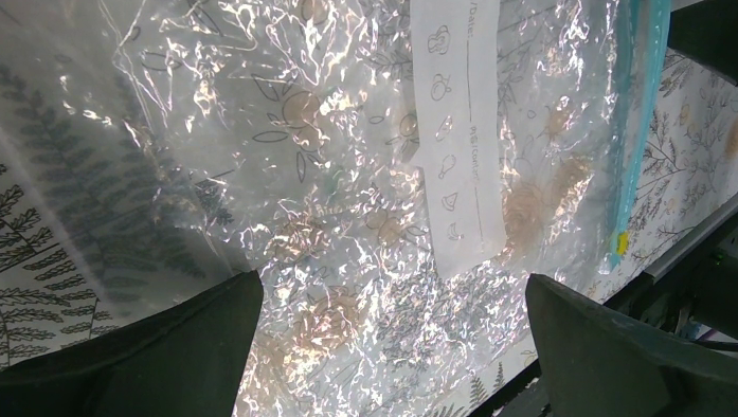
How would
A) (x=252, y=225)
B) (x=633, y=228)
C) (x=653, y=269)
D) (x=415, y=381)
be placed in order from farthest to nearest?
(x=653, y=269) → (x=633, y=228) → (x=415, y=381) → (x=252, y=225)

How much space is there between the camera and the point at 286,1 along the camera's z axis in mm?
133

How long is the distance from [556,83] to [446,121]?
6.8 cm

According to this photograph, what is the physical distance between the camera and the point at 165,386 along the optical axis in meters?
0.09

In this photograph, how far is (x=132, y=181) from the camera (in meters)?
0.13

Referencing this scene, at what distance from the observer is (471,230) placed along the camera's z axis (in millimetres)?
205

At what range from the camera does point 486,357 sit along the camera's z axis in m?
0.24

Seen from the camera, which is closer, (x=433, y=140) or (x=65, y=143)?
(x=65, y=143)

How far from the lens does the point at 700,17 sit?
20.7 centimetres

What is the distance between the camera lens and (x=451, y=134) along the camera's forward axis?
0.596ft

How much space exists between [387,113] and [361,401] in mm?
127

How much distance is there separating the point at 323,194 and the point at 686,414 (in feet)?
0.39

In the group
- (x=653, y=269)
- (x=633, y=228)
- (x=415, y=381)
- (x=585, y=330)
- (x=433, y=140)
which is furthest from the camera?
(x=653, y=269)

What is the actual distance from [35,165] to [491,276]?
186 millimetres

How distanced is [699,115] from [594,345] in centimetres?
28.4

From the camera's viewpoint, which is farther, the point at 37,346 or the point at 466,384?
the point at 466,384

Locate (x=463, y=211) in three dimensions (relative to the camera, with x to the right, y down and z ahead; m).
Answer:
(0.042, 0.001, 0.199)

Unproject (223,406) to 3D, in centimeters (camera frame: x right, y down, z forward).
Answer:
(-3.8, 5.2, 12.0)

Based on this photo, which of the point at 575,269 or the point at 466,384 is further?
the point at 575,269

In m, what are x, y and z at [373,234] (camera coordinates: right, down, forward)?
(0.002, 0.010, 0.176)

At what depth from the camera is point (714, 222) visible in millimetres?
377

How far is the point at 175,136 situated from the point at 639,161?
246mm

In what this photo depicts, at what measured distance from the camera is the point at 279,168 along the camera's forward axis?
0.483 feet
